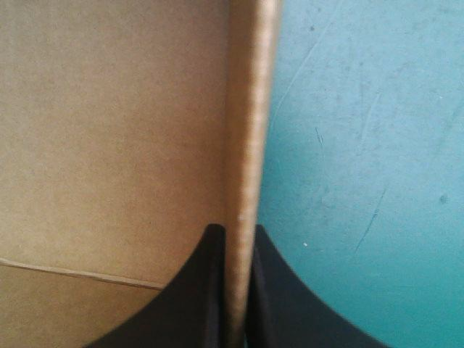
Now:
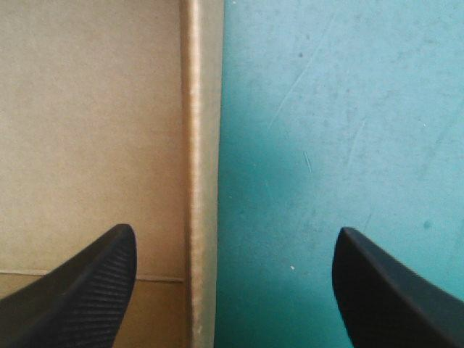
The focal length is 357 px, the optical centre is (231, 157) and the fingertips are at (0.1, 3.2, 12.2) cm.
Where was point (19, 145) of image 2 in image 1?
[40, 146]
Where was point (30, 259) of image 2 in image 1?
[53, 258]
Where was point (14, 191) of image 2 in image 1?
[37, 191]
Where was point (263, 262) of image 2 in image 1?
[275, 239]
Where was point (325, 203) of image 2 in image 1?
[337, 179]
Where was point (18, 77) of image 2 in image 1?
[39, 75]
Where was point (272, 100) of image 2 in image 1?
[283, 76]
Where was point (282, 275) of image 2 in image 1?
[294, 251]
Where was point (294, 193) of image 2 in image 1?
[306, 170]
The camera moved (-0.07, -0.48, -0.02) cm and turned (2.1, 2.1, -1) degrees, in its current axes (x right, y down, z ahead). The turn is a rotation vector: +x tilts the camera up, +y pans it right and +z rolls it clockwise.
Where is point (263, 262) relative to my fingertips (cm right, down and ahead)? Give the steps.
In image 1: (275, 239)
Lens distortion: small
Without the rotation = (275, 239) rotated by (-2.1, -2.1, 1) degrees = (261, 253)
Parallax in y = 253 − 262 = -9 px, too small to triangulate
Depth ≈ 20.7 cm
Right of the camera = (x − centre x) × depth ÷ focal length = (263 − 231) × 20.7 ÷ 357 = 1.9 cm
Down from the camera = (y − centre y) × depth ÷ focal length = (262 − 157) × 20.7 ÷ 357 = 6.1 cm
Offset = (right, down, depth) − fingertips = (1.9, 6.1, 20.7) − (0.1, 3.2, 12.2) = (1.8, 2.9, 8.5) cm
Between the fingers? no
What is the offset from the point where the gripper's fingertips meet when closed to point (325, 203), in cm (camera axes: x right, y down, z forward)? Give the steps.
In image 1: (337, 179)
Lens distortion: small
Without the rotation = (337, 179) rotated by (-2.1, -2.1, 1) degrees = (323, 194)
Parallax in y = 194 − 203 = -9 px, too small to triangulate
Depth ≈ 20.2 cm
Right of the camera = (x − centre x) × depth ÷ focal length = (325 − 231) × 20.2 ÷ 357 = 5.3 cm
Down from the camera = (y − centre y) × depth ÷ focal length = (203 − 157) × 20.2 ÷ 357 = 2.6 cm
Offset = (right, down, depth) − fingertips = (5.3, 2.6, 20.2) − (0.1, 3.2, 12.2) = (5.2, -0.6, 8.0) cm
Between the fingers? no
